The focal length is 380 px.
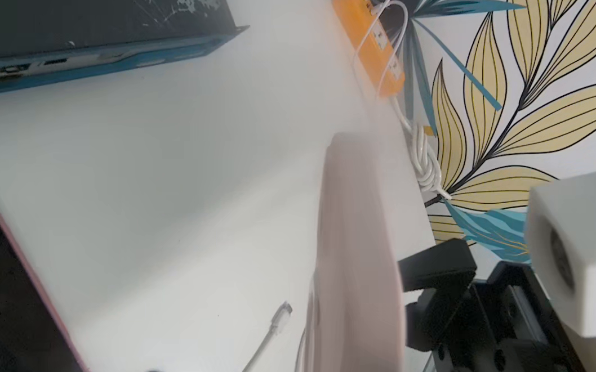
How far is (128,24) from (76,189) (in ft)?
0.332

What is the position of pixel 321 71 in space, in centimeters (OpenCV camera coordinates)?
(3.0, -13.4, 46.5)

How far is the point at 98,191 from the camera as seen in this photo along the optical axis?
247mm

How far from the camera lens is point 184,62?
313 mm

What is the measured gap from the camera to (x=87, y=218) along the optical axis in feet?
0.785

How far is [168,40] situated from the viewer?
25.3cm

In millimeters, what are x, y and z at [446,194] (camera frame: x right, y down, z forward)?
(254, 13, 642)

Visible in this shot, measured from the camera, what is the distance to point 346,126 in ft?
1.596

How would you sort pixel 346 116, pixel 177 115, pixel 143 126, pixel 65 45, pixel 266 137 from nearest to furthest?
pixel 65 45 → pixel 143 126 → pixel 177 115 → pixel 266 137 → pixel 346 116

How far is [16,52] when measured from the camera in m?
0.187

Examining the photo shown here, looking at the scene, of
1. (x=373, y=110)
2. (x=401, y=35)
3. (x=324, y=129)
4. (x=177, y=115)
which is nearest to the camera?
(x=177, y=115)

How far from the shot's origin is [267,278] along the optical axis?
13.51 inches

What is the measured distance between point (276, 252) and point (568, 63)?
0.468 meters

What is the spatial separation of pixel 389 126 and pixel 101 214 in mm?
443

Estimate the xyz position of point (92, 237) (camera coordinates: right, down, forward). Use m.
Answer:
(-0.128, 0.030, 0.241)

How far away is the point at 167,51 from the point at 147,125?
5.3cm

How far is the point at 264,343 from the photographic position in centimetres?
32.7

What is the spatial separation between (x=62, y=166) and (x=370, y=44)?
421 millimetres

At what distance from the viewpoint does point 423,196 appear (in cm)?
68.0

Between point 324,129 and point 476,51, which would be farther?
point 476,51

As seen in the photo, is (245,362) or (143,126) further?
(245,362)

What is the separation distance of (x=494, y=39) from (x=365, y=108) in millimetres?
219

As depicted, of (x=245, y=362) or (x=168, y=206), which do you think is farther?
(x=245, y=362)
